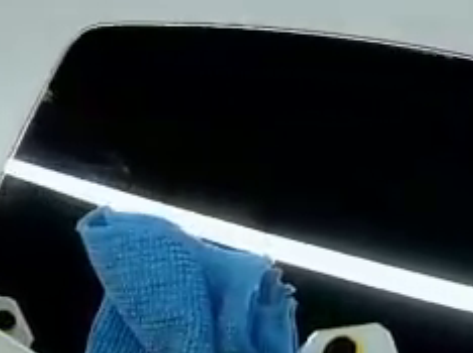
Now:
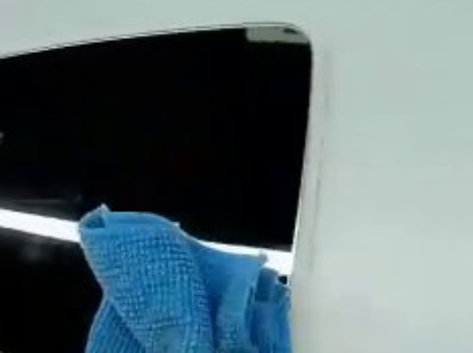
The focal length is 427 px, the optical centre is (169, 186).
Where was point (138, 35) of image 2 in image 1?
[327, 36]
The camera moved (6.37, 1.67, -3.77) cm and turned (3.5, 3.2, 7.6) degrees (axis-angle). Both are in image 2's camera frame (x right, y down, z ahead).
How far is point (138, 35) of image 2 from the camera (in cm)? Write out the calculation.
Same point in image 1: (327, 36)
Lens distortion: too large to triangulate
Estimated depth ≈ 20.6 cm
